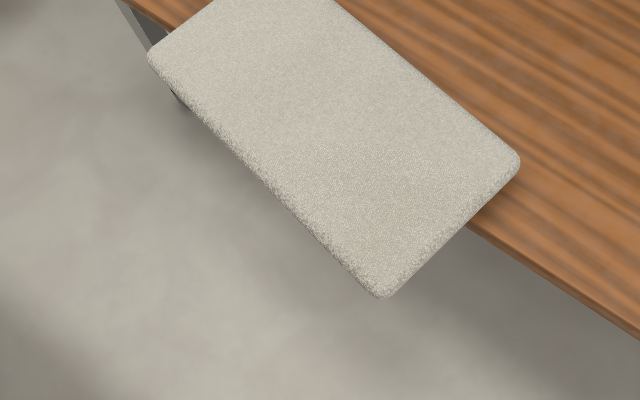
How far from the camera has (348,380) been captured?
63.14 inches

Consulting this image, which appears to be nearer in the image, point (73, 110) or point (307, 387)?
point (307, 387)

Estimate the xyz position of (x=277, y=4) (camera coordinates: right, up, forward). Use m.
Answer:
(-0.088, 0.405, 1.022)

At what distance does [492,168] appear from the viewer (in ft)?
2.890

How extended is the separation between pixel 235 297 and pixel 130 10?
3.155ft

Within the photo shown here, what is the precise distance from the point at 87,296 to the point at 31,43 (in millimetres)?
1149

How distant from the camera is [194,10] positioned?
3.778 ft

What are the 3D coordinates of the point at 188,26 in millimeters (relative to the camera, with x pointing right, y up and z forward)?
(-271, 357, 1015)

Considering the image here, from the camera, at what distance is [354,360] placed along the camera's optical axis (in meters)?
1.623

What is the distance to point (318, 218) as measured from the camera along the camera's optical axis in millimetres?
869

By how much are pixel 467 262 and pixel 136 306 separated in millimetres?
1160

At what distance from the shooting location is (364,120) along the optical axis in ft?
3.034

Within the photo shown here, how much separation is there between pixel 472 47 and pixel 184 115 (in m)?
1.233

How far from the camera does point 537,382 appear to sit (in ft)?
5.160

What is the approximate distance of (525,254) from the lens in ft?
3.047

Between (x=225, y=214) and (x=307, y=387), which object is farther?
(x=225, y=214)

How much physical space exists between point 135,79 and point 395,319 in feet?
4.582

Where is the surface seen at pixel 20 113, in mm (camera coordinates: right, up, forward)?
(-1212, 350, 1996)

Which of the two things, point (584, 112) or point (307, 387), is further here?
point (307, 387)

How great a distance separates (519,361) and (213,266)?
3.522 ft

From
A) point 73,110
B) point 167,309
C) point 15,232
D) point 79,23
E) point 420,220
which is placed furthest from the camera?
point 79,23

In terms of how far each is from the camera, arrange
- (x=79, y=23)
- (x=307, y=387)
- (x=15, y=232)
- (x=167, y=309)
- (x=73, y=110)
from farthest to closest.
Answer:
(x=79, y=23) → (x=73, y=110) → (x=15, y=232) → (x=167, y=309) → (x=307, y=387)

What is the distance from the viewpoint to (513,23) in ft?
3.592
